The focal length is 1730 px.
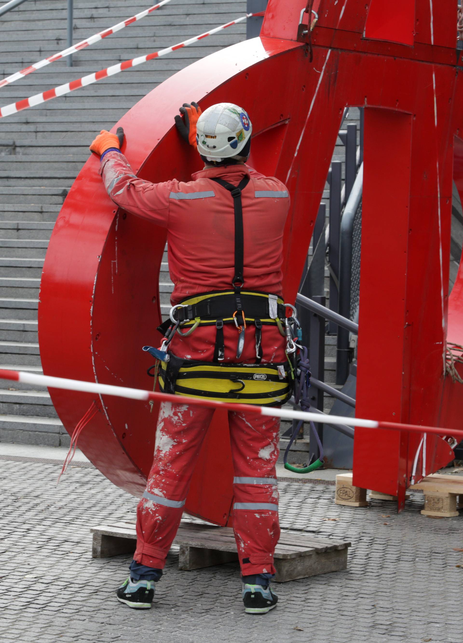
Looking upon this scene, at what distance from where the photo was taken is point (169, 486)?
25.0 feet

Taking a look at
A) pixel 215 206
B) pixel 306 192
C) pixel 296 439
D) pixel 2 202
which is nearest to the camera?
pixel 215 206

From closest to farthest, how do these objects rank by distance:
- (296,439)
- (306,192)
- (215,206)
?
1. (215,206)
2. (306,192)
3. (296,439)

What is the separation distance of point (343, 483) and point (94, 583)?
3.53 m

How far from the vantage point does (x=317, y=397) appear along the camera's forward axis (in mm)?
13386

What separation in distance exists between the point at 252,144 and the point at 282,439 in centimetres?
461

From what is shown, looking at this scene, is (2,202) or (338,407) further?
(2,202)

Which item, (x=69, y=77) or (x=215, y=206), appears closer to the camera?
(x=215, y=206)

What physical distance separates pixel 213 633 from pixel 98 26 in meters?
18.6

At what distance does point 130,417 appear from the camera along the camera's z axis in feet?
26.7

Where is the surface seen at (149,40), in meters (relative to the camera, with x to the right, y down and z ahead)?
(-1.11, -3.78, 23.30)

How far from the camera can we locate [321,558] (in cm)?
884

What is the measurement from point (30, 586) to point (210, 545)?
924mm

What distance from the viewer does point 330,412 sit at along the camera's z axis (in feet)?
45.9

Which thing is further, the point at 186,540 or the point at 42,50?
the point at 42,50

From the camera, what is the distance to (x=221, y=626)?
743 cm

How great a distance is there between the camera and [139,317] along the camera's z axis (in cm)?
831

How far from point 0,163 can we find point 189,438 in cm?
1372

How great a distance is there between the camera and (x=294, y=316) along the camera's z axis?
8.34 metres

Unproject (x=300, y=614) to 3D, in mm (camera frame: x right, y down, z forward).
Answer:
(309, 1317, 7790)

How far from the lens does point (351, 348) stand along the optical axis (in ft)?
47.9

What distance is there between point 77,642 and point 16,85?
17122 mm

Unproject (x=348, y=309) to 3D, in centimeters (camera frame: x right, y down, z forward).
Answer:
(96, -10, 1423)
